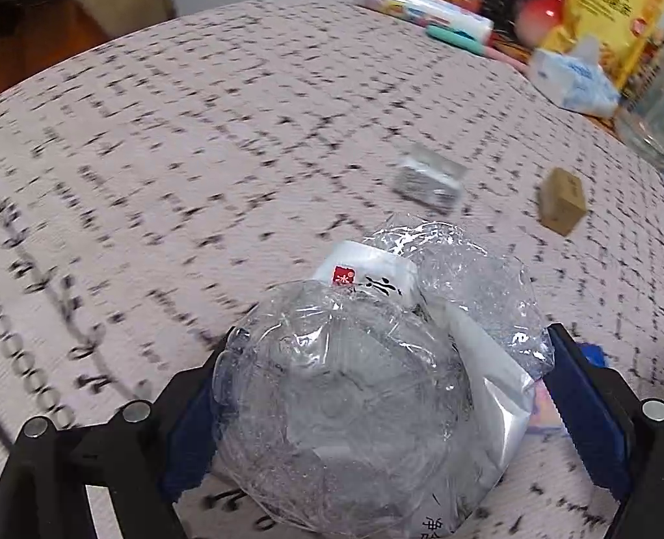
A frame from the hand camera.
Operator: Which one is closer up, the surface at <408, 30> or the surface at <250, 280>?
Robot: The surface at <250, 280>
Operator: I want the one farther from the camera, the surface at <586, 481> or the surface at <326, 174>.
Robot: The surface at <326, 174>
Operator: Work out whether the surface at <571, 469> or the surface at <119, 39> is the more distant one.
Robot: The surface at <119, 39>
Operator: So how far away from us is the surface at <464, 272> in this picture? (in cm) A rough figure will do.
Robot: 11 centimetres
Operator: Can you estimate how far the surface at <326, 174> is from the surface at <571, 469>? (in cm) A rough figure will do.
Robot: 23 centimetres
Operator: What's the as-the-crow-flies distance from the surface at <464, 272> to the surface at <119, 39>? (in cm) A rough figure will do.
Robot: 39 centimetres
